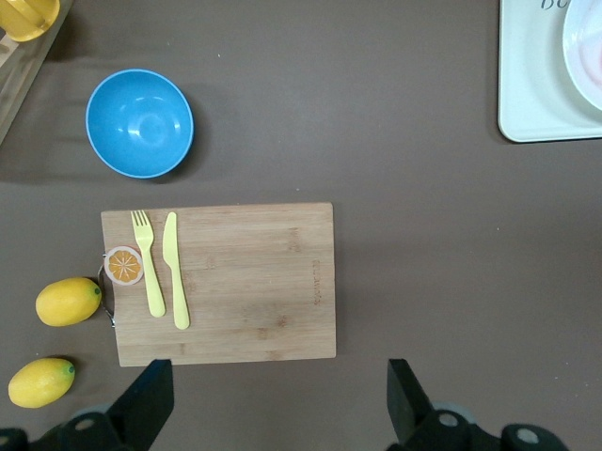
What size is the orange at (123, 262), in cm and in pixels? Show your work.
Physical size ≈ 5.7 cm
Edge pixels: (123, 246), (123, 285)
Apparent size = 285 - 246 = 39 px
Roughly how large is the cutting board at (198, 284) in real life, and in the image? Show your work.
Physical size ≈ 32.4 cm
Edge pixels: (113, 288), (334, 279)
Apparent size = √((334 - 113)² + (288 - 279)²) = 221 px
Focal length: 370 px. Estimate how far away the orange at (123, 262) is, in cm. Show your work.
Distance = focal length × physical size / apparent size = 370 × 5.7 / 39 = 54.1 cm
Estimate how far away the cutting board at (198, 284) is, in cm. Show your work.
Distance = focal length × physical size / apparent size = 370 × 32.4 / 221 = 54.2 cm
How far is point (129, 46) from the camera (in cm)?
49.7
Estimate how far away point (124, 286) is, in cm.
53.0
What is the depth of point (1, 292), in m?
0.540
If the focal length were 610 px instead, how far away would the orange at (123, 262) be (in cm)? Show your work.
Distance = focal length × physical size / apparent size = 610 × 5.7 / 39 = 89.2 cm
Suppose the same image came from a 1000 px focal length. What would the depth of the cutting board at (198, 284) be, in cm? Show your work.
Distance = focal length × physical size / apparent size = 1000 × 32.4 / 221 = 146.6 cm
